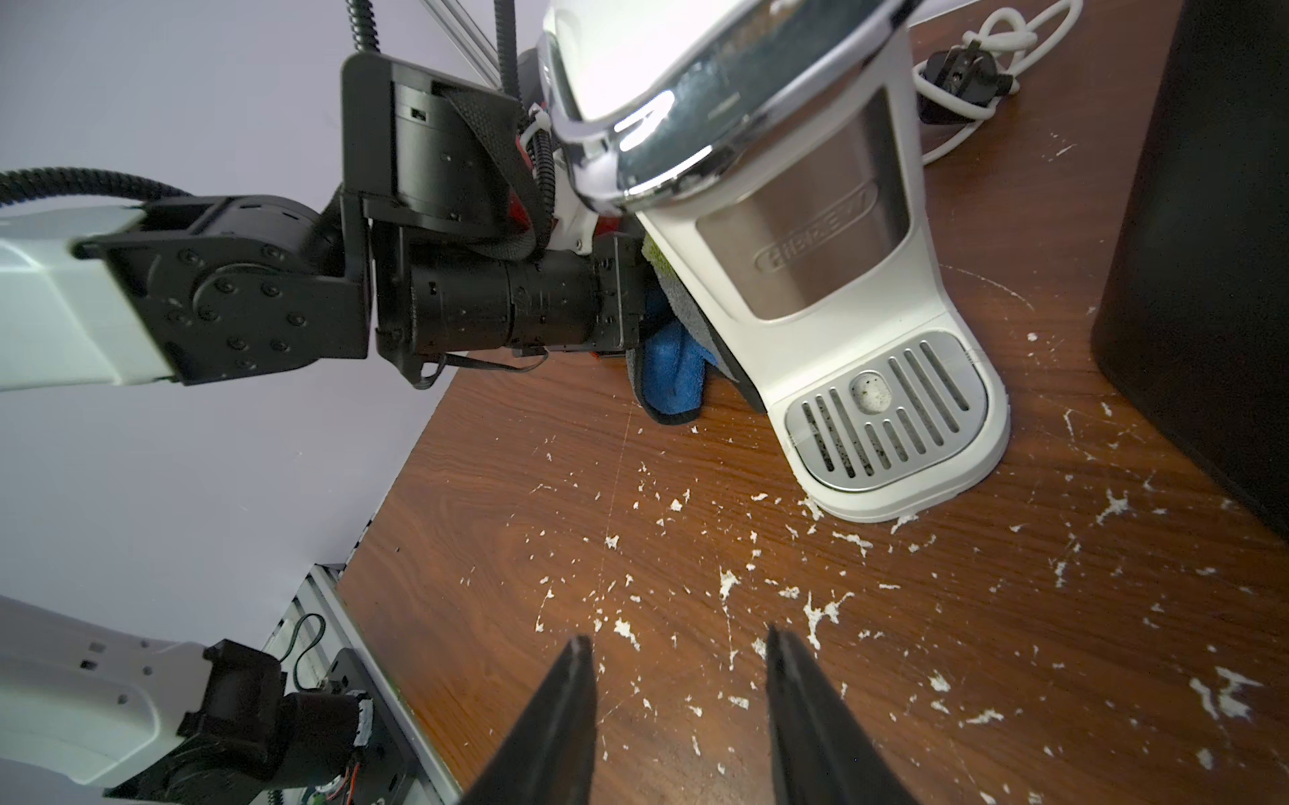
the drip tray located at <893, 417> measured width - 6 cm
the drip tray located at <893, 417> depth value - 24 cm
